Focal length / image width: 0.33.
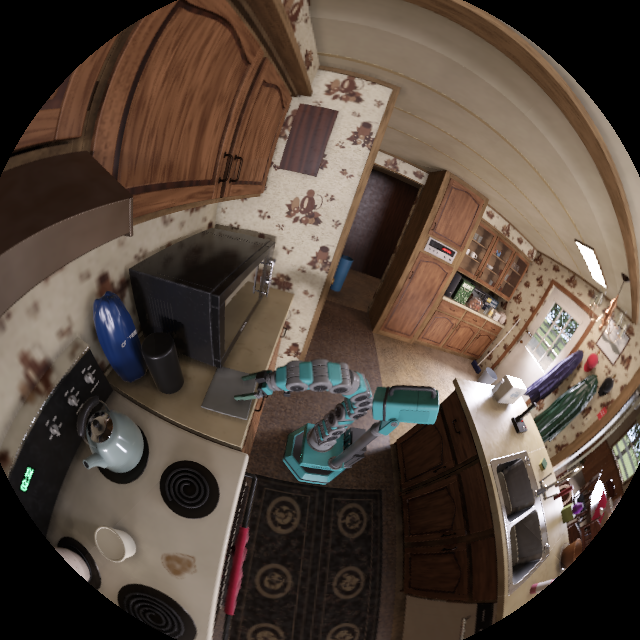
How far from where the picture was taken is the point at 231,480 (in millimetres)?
456

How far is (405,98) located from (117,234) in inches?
60.55

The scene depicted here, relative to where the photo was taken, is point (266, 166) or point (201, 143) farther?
point (266, 166)

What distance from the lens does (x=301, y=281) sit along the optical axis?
1.355m

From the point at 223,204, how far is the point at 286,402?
5.238ft

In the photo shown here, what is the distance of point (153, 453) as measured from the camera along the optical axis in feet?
1.353

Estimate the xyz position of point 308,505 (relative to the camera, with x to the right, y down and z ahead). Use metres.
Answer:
(-0.078, 1.266, 1.049)

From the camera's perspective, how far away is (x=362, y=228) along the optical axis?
4.344 meters

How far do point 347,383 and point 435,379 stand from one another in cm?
248.2

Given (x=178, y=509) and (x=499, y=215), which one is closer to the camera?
(x=178, y=509)

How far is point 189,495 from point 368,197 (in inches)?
194.71

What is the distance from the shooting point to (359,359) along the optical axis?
2.441 metres

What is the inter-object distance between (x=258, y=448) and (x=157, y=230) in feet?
4.927

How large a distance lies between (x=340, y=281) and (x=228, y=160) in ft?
10.266

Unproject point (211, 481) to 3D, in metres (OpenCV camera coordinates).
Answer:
(-0.314, 0.468, 0.428)

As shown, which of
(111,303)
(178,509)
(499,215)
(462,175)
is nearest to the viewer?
(178,509)

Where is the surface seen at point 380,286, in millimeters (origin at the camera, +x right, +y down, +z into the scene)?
(929, -514, 3125)

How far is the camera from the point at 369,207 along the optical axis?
405.6 cm

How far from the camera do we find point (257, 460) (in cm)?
123.4

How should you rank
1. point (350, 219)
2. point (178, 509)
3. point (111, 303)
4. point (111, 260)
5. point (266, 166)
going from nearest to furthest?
point (178, 509), point (111, 303), point (111, 260), point (266, 166), point (350, 219)

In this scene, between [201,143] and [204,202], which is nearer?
[201,143]

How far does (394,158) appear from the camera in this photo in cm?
205.8

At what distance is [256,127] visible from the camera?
1.822ft
